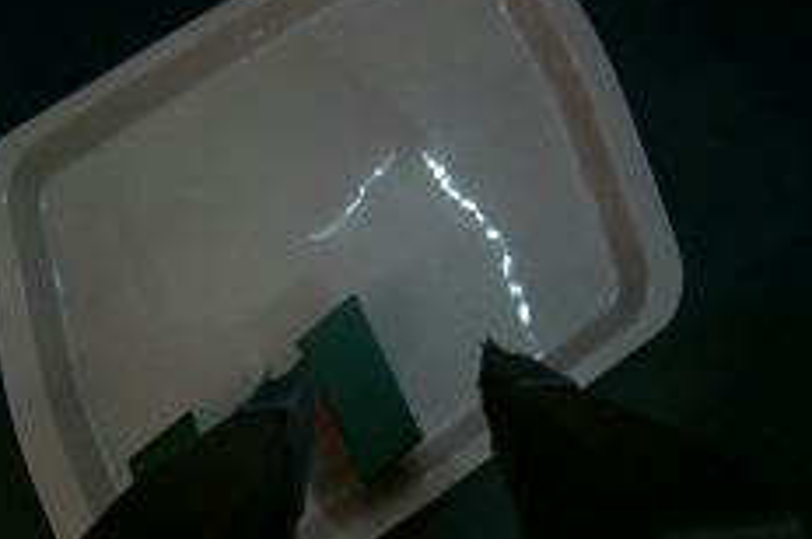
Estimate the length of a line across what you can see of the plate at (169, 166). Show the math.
Physical span ~ 21.9 cm
Edge pixels: (17, 439), (619, 88)
Apparent span = sqrt((619 - 17)**2 + (439 - 88)**2) = 697 px
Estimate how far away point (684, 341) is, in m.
0.19
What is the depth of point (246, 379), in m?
0.18
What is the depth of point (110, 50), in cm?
20.5
